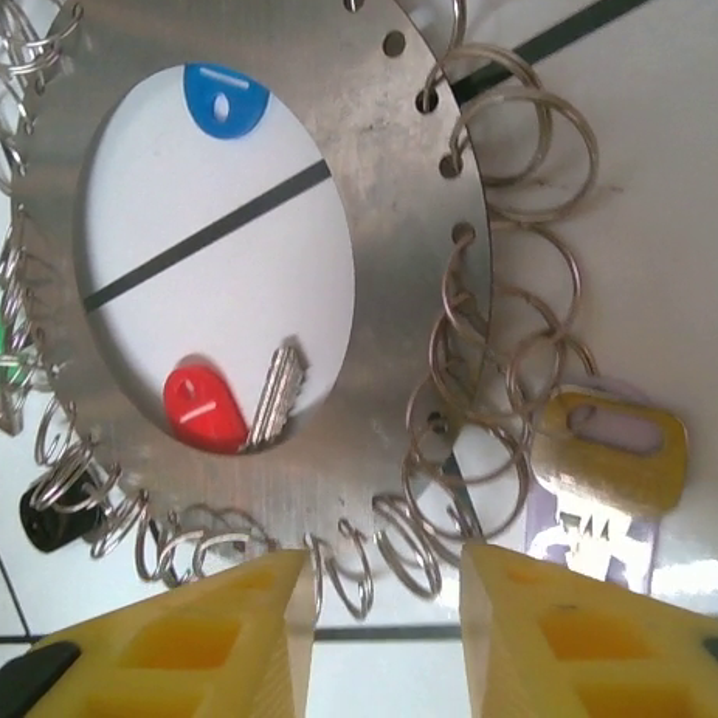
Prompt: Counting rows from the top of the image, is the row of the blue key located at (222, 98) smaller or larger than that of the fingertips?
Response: smaller

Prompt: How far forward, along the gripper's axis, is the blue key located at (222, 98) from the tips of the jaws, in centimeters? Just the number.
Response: 7.1

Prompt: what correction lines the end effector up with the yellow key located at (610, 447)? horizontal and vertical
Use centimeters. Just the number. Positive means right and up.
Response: [3.8, 1.1]

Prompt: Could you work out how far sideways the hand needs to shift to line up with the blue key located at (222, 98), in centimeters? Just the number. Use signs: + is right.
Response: -3.4

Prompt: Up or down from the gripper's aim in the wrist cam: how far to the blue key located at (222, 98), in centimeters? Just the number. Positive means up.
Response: 6.3

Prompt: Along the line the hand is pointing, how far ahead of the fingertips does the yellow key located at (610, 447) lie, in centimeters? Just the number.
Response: 1.8

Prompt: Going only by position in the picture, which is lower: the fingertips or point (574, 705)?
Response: point (574, 705)

